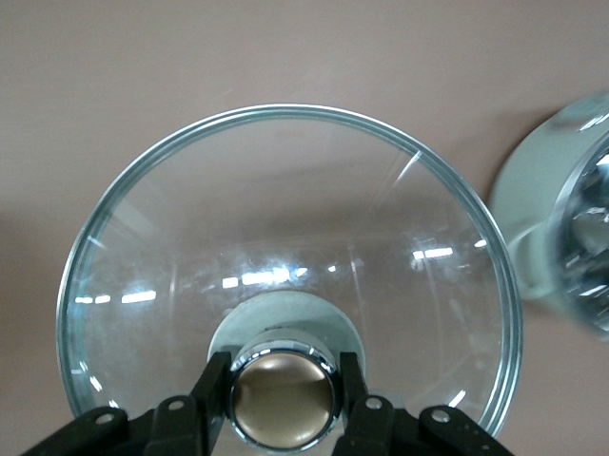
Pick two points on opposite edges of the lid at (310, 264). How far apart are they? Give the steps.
Actual size ≈ 23.7 cm
Opposite edges: (70, 254), (511, 274)
Apparent size = √((511 - 70)² + (274 - 254)²) = 441 px
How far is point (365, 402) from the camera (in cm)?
11.6
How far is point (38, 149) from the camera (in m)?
0.436
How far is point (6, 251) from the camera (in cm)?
46.4
